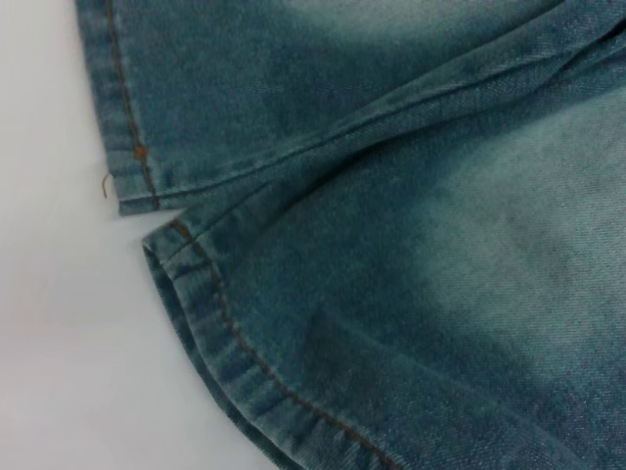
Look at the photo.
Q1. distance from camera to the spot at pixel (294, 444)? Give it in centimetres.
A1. approx. 21.7 cm

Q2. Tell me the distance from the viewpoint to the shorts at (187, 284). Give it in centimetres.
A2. approx. 23.5 cm

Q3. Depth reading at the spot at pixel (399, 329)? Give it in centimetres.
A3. approx. 22.1 cm

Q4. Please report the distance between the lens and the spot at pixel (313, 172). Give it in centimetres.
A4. approx. 23.7 cm

